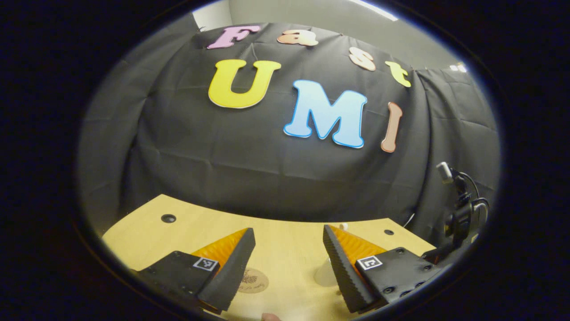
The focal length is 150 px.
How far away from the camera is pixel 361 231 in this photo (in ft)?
1.551

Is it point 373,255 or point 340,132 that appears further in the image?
point 340,132

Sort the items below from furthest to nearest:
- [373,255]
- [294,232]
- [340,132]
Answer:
1. [340,132]
2. [294,232]
3. [373,255]

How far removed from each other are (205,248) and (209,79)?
75.5 centimetres

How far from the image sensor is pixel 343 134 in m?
0.570

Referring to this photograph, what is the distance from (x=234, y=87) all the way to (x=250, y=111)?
165mm

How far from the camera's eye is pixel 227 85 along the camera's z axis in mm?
517

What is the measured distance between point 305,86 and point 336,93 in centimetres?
14.7

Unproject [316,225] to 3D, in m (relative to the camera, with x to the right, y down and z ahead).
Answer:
(0.125, 0.287, 0.529)

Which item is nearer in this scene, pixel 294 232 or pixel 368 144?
pixel 294 232

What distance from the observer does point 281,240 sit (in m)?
0.402

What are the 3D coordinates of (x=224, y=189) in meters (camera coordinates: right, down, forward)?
(-0.272, 0.129, 0.577)

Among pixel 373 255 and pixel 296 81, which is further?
pixel 296 81

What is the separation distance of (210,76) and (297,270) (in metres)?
0.918

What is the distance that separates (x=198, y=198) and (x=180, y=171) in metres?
0.168

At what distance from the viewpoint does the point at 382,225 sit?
51.4cm

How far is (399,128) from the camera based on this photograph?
0.564 meters

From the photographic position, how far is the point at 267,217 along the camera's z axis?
61.5 cm

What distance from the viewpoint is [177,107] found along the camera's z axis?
49.8 centimetres

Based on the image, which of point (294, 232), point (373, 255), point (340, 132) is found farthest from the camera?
point (340, 132)

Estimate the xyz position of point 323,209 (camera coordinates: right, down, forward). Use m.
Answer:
(0.175, 0.247, 0.636)

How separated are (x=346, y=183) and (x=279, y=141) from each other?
0.374m

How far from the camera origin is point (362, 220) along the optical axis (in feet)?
2.147
